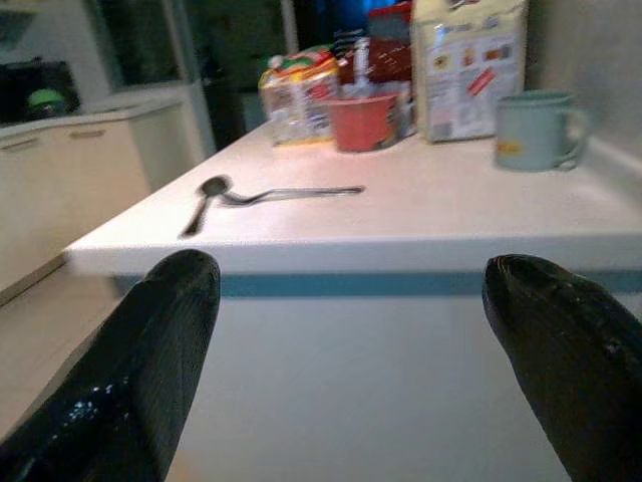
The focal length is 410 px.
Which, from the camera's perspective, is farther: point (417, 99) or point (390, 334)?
point (417, 99)

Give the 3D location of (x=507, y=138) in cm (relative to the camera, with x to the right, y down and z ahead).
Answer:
(22.0, -11.7, 48.0)

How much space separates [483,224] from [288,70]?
55.2 centimetres

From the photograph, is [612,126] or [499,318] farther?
[612,126]

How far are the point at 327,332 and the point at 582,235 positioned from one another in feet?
0.835

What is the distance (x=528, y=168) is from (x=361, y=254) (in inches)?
9.86

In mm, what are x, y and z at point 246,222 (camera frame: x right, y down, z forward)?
(-82, -16, 445)

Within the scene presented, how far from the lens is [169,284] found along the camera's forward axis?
0.076 meters

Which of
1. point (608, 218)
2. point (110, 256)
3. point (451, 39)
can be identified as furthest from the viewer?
point (451, 39)

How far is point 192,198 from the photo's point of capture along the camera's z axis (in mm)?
547

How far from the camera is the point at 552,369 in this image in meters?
0.075

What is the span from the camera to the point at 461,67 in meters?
0.594

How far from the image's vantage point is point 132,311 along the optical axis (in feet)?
0.222

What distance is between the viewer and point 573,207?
0.377 metres

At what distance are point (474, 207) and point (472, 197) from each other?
2.9 centimetres

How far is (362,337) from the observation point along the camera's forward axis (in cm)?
42.9

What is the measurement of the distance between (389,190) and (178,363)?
16.90 inches

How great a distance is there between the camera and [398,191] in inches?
18.65

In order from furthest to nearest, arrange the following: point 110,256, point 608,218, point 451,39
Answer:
point 451,39 → point 110,256 → point 608,218

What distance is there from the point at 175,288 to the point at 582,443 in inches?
3.00

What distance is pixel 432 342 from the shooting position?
0.414 metres

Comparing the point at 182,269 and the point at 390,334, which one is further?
the point at 390,334

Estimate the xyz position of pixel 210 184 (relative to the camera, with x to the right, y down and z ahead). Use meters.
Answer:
(-0.153, -0.072, 0.560)
